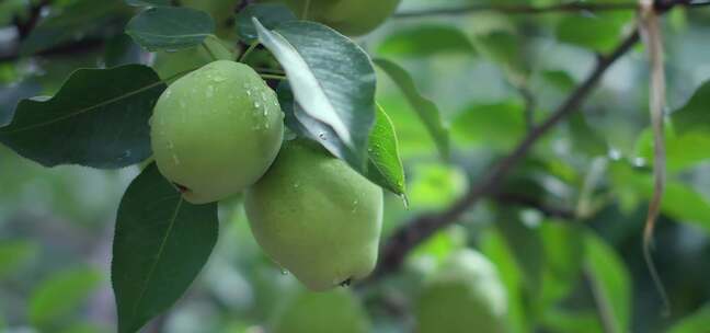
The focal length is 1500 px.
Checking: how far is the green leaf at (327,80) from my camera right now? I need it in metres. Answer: 0.644 m
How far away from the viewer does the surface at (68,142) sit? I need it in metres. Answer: 0.733 m
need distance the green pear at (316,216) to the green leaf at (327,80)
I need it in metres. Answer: 0.086 m
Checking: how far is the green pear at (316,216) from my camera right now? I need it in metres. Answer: 0.705 m
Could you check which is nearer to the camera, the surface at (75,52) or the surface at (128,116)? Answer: The surface at (128,116)
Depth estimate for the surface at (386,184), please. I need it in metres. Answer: 0.711 m
